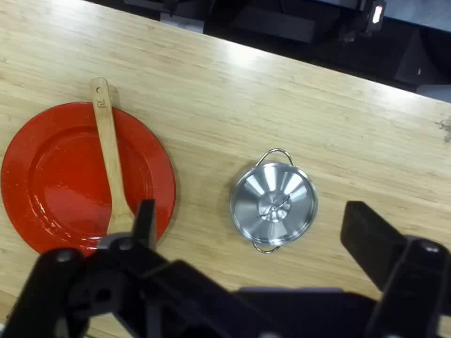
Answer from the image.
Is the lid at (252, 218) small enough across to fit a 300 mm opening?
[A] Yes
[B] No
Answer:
A
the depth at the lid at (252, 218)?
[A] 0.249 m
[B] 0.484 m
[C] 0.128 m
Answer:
B
